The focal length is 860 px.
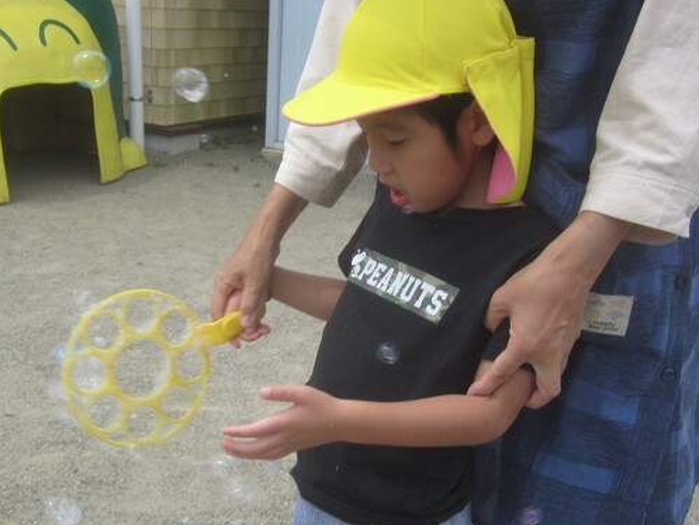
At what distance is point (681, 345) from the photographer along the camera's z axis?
1280mm

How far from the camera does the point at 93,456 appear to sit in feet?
8.74

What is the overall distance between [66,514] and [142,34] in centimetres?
553

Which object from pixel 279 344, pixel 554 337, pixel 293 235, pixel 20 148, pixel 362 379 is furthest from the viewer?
pixel 20 148

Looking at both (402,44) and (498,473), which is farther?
(498,473)

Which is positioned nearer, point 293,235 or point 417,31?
point 417,31

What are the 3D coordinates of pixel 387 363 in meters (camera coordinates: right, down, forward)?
(0.06, 0.16, 1.33)

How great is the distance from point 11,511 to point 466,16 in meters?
1.92

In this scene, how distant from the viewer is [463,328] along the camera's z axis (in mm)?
1251

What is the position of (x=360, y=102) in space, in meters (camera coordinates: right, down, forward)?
(0.01, -0.22, 1.19)

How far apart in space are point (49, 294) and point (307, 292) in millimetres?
2698

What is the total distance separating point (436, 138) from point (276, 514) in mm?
1522

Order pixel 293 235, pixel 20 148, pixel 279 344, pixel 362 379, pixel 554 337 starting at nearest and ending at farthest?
1. pixel 554 337
2. pixel 362 379
3. pixel 279 344
4. pixel 293 235
5. pixel 20 148

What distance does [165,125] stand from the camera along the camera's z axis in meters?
7.25

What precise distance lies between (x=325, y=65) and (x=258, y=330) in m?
0.50

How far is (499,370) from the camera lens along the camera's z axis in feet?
3.78

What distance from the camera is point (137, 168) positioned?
671 centimetres

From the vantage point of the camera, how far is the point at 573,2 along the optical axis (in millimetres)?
1214

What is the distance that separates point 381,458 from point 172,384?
0.39m

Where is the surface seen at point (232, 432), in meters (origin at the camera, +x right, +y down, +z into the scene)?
(-0.15, 0.22, 1.11)

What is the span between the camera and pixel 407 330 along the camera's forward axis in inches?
52.0

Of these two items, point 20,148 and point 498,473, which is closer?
point 498,473

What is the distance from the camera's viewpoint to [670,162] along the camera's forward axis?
3.53 feet
